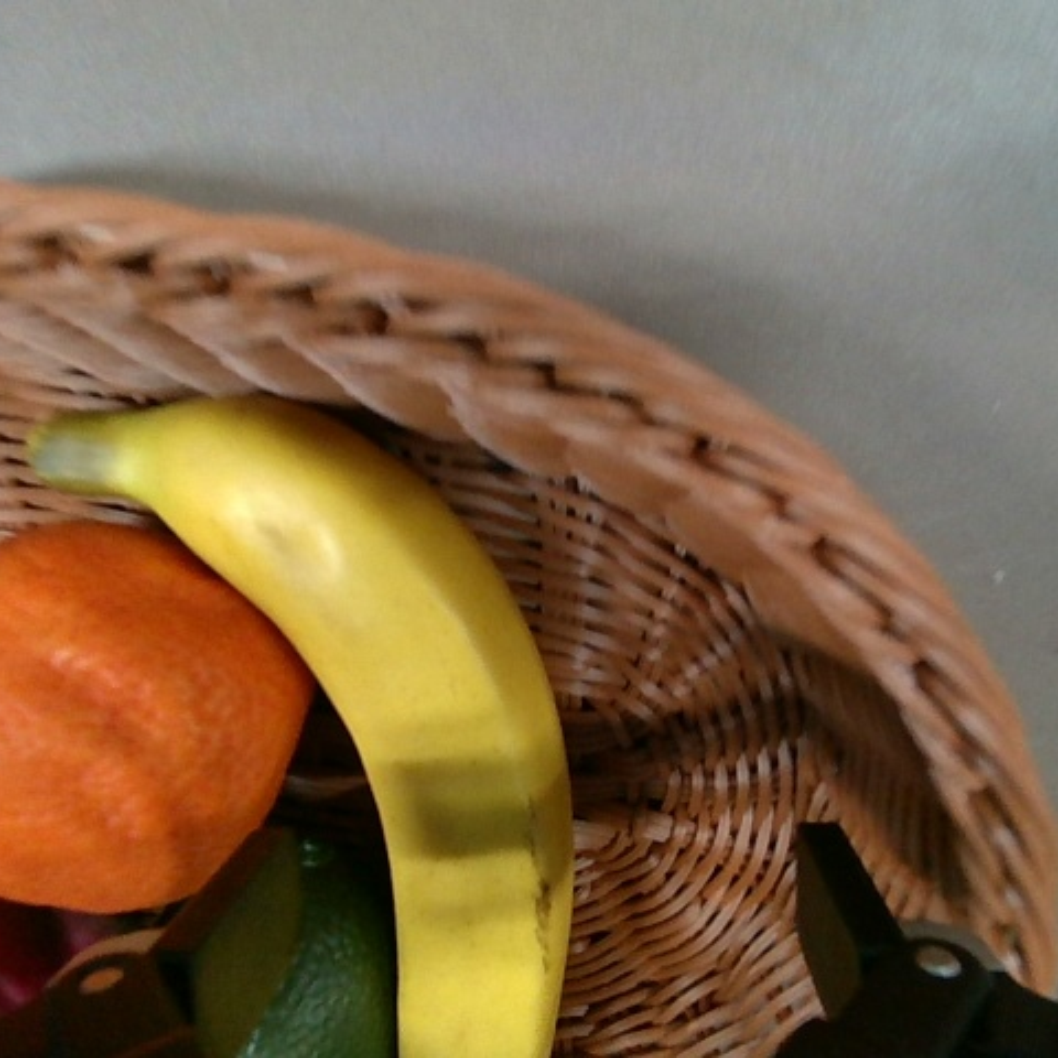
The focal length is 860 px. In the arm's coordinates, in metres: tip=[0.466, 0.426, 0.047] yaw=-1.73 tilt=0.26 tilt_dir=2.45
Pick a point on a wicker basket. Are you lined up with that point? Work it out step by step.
Wicker basket: at (768, 666)
Going straight down, the gripper lands at: (548, 842)
Gap right in the image ≈ 0.042 m
Gap up in the image ≈ 0.020 m
Image right, in the arm's axes = (cos(yaw), sin(yaw)) = (cos(-1.73), sin(-1.73)) = (-0.159, -0.987)
Image up, in the arm's axes = (-sin(yaw), cos(yaw)) = (0.987, -0.159)
Move = gap right · image right + gap up · image up = 0.042 · (-0.159, -0.987) + 0.020 · (0.987, -0.159) = (0.013, -0.045) m
Goal = tip + move = (0.466, 0.426) + (0.013, -0.045) = (0.479, 0.381) m
Distance to move = √(0.013² + (-0.045)²) = 0.047 m
Lined up (within 0.02 m)? 0.047 ≥ 0.02, so no
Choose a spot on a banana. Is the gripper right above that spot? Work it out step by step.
Banana: at (347, 549)
Going straight down, the gripper lands at: (548, 842)
Gap right in the image ≈ -0.033 m
Gap up in the image ≈ 0.060 m
Image right, in the arm's axes = (cos(yaw), sin(yaw)) = (cos(-1.73), sin(-1.73)) = (-0.159, -0.987)
Image up, in the arm's axes = (-sin(yaw), cos(yaw)) = (0.987, -0.159)
Move = gap right · image right + gap up · image up = -0.033 · (-0.159, -0.987) + 0.060 · (0.987, -0.159) = (0.064, 0.023) m
Goal = tip + move = (0.466, 0.426) + (0.064, 0.023) = (0.530, 0.449) m
Distance to move = √(0.064² + 0.023²) = 0.068 m
Lined up (within 0.02 m)? 0.068 ≥ 0.02, so no
